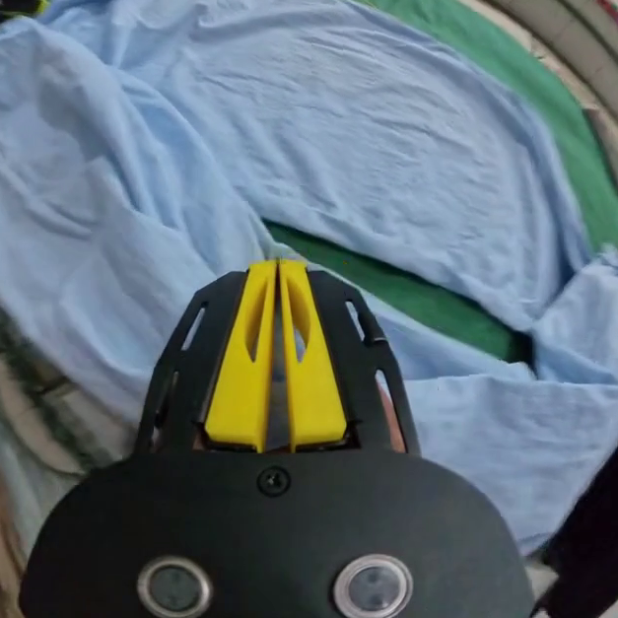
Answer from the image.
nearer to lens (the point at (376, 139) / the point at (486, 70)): The point at (376, 139).
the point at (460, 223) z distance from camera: 232 millimeters.
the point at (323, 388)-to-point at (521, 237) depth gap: 170 millimeters.
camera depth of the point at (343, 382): 74 millimeters.
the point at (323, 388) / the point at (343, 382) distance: 6 millimeters.
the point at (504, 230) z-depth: 239 millimeters.
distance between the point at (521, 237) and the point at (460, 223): 87 millimeters.
